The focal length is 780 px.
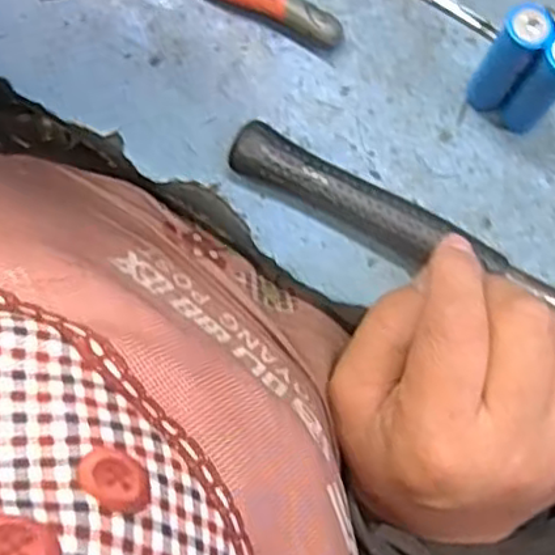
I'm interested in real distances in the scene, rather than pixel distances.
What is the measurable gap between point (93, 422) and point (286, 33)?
23.0 centimetres

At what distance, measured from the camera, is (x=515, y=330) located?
26.3 centimetres

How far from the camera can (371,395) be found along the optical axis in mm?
301

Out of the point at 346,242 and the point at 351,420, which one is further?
the point at 346,242

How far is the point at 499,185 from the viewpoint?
340 mm

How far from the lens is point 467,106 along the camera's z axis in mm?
346

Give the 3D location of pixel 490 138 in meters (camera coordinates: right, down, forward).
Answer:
(0.097, -0.064, 0.344)

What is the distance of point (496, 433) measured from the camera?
0.864ft

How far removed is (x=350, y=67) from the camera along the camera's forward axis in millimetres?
354

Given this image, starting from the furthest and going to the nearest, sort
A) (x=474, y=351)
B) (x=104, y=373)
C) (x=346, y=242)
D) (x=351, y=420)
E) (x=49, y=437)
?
1. (x=346, y=242)
2. (x=351, y=420)
3. (x=474, y=351)
4. (x=104, y=373)
5. (x=49, y=437)

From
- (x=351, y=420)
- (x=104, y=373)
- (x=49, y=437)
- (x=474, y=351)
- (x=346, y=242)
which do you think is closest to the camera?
(x=49, y=437)

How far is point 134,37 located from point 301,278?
0.140 m

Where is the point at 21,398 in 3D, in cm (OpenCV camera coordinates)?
(-5.7, 2.6, 18.6)

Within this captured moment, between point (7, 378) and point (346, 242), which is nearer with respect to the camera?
point (7, 378)

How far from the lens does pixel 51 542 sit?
157 millimetres

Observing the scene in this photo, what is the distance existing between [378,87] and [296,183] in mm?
64

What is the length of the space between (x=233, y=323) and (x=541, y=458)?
12.0cm

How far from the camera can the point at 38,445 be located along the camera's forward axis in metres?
0.178

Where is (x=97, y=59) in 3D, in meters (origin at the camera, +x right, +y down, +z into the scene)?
(-0.084, -0.103, 0.367)

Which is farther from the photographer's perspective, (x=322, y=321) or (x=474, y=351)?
(x=322, y=321)

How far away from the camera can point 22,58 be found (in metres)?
0.370

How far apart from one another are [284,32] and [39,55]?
115 millimetres

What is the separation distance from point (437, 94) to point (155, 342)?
0.633 ft
